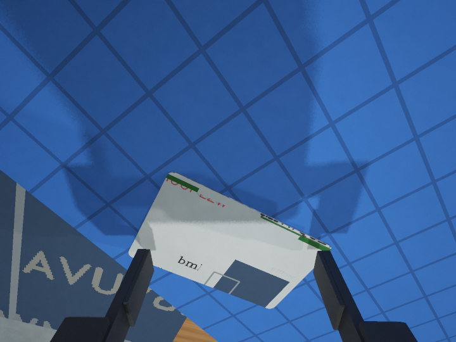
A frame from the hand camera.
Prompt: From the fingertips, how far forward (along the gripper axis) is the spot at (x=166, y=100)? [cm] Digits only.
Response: 1.0

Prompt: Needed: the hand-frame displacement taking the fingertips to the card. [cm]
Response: 0.4 to the left, 0.1 up, 1.0 forward

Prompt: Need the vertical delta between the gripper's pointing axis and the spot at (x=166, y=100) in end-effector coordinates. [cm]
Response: 6.8 up

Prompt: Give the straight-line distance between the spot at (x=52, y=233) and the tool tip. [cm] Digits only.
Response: 8.7

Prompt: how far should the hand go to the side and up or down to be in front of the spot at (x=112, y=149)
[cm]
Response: 4.8 to the left, 4.9 up

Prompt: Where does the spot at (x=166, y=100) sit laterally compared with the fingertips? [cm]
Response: 2.5 to the left

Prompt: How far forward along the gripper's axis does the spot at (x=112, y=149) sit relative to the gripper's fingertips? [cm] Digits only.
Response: 0.9

